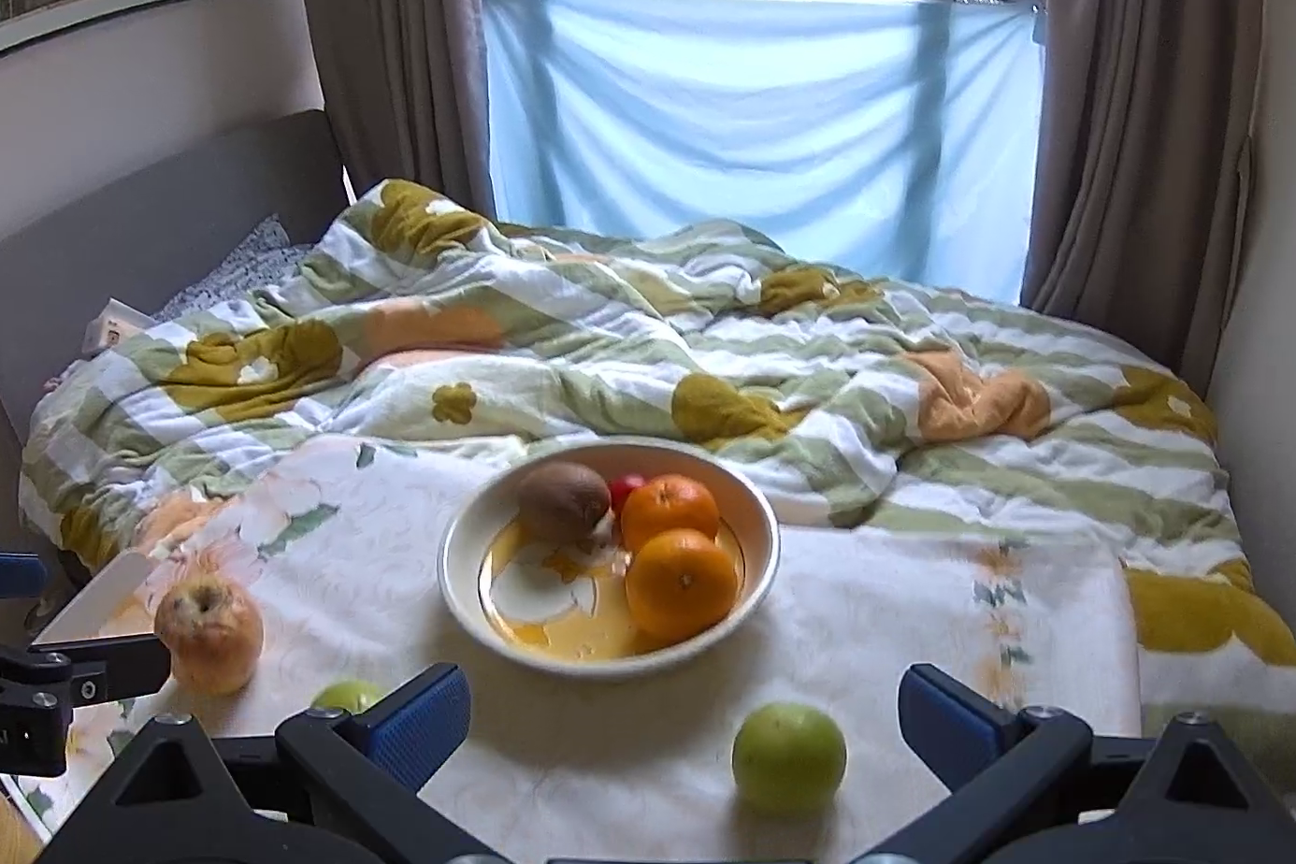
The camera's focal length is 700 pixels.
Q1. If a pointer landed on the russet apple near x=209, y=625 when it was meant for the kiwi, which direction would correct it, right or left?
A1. Right.

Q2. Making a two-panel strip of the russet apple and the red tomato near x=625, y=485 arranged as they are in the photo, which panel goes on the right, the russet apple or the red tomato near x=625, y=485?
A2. The red tomato.

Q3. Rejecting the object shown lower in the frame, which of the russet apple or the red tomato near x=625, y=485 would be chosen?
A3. The red tomato.

